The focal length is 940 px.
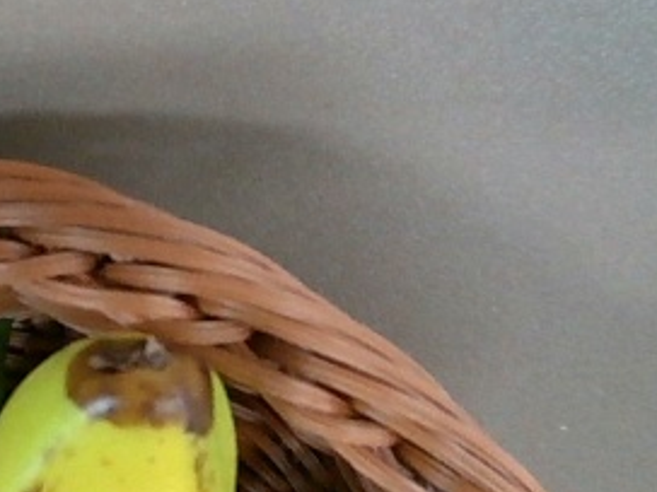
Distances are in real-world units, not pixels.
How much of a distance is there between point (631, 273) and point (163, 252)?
106 mm

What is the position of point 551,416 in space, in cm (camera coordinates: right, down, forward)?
(4.3, 3.4, 19.7)

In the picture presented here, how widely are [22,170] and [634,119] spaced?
0.376 ft

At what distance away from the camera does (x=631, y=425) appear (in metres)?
0.198

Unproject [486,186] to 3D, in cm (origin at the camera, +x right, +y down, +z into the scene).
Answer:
(2.9, -1.1, 18.4)

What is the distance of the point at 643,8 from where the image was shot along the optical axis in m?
0.177

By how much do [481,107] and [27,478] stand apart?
0.109 meters

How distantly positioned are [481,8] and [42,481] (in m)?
0.115

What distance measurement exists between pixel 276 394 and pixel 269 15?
0.269ft

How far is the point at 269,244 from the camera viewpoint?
186 mm

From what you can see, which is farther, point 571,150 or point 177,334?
point 571,150

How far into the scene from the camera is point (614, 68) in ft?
0.589

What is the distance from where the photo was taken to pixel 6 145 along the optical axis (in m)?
0.178

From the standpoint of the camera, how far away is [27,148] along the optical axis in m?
0.179

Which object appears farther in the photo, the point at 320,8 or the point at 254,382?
the point at 320,8

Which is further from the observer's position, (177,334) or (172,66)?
(172,66)

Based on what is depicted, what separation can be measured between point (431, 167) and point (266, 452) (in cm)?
6.3

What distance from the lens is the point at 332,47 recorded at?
0.578 feet

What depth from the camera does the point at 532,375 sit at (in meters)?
0.195

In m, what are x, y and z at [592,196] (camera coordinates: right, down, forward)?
(0.048, -0.009, 0.186)

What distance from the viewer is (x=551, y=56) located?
178mm
